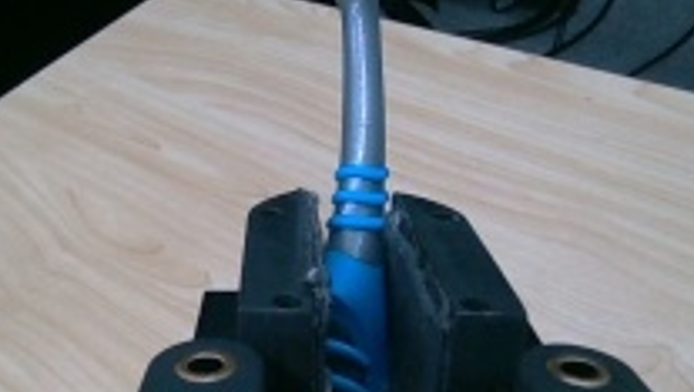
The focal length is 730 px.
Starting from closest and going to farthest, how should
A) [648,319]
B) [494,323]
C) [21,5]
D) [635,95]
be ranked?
[494,323], [648,319], [635,95], [21,5]

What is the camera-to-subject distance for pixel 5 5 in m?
0.833

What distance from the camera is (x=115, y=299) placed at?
36.6cm

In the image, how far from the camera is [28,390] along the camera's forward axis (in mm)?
333

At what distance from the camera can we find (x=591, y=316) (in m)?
0.311

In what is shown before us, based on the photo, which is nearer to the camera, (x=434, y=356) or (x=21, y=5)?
(x=434, y=356)

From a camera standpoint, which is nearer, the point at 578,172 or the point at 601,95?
the point at 578,172

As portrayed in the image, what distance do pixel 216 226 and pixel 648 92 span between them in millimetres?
247

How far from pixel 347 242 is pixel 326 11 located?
1.545ft

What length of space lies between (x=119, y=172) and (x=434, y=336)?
0.400 metres

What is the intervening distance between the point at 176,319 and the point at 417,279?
0.925ft

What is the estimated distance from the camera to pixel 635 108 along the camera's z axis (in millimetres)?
404

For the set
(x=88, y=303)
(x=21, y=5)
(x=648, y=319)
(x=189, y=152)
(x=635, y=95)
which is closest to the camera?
(x=648, y=319)

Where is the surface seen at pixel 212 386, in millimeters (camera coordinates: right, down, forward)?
(-13, 18, 69)

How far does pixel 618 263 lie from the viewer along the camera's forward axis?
33.0 centimetres

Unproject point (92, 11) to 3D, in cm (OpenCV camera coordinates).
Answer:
(-33.2, -23.9, 93.5)

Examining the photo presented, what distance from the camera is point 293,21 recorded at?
1.789 feet

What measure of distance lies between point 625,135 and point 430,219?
1.057 feet

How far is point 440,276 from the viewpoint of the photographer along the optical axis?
83 mm

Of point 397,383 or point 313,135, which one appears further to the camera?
point 313,135

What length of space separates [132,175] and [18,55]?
1.713 ft

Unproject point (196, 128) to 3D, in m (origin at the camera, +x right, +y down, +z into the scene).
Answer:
(-0.098, -0.043, 0.466)

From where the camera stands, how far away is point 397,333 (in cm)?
9.4
